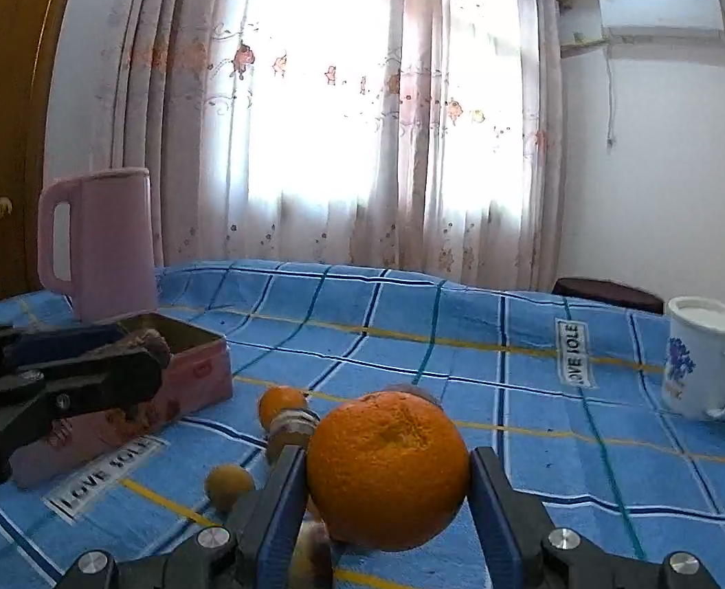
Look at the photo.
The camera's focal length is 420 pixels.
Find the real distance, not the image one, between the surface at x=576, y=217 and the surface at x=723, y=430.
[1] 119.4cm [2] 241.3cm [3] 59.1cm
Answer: 2
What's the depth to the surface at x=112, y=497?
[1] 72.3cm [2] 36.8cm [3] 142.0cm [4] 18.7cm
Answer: 4
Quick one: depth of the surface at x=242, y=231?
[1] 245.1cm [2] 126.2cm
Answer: 2
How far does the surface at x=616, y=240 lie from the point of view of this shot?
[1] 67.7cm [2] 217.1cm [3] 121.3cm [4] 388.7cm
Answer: 2
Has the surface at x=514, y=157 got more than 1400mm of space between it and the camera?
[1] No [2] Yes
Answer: 2
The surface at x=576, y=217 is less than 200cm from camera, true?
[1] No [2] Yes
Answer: 1
